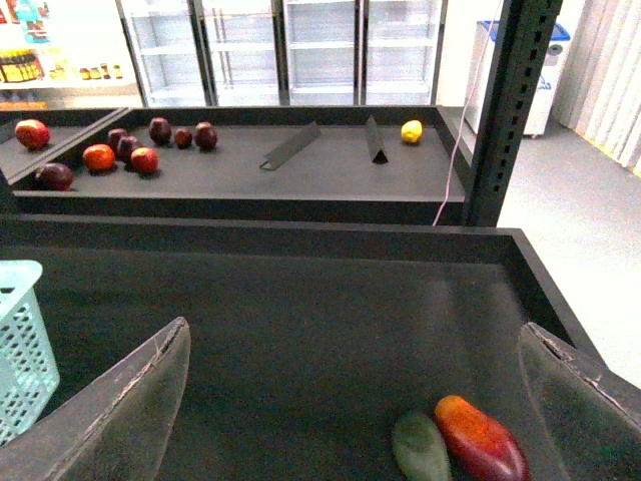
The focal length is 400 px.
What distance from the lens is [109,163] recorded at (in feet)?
3.952

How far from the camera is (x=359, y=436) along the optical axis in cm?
49.3

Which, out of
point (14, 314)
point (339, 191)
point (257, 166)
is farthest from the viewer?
point (257, 166)

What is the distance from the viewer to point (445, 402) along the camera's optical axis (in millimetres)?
490

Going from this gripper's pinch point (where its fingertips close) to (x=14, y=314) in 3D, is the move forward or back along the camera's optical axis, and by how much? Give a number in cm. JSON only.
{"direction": "forward", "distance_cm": 33.2}

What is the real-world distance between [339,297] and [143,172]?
77.5 centimetres

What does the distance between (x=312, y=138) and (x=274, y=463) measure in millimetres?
1118

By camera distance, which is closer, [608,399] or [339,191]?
[608,399]

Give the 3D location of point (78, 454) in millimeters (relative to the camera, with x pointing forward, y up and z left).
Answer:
(60, -32, 37)

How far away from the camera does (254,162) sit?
122.7 centimetres

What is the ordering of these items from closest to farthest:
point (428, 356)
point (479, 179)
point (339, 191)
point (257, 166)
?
1. point (428, 356)
2. point (479, 179)
3. point (339, 191)
4. point (257, 166)

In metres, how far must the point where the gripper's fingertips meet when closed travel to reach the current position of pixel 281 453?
0.446

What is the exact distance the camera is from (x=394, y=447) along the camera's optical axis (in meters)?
0.452

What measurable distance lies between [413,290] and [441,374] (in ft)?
0.621

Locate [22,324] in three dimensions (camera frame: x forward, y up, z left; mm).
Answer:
(447, -89, 338)

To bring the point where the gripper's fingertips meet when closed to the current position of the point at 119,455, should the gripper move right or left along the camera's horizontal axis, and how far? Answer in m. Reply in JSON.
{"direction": "left", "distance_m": 0.044}

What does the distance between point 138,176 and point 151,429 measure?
120.5cm

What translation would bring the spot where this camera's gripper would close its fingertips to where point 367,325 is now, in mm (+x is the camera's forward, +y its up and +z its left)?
(559, -109, -69)

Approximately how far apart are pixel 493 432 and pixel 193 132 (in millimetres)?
1309

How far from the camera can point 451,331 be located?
644mm

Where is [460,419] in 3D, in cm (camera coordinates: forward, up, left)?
(45.9, -20.2, -16.2)

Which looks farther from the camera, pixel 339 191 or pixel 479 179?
pixel 339 191

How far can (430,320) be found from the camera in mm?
667

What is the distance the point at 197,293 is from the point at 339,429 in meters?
0.368

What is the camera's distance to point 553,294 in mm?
617

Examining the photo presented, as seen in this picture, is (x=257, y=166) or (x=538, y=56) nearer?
(x=538, y=56)

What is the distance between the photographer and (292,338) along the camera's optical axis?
0.636 m
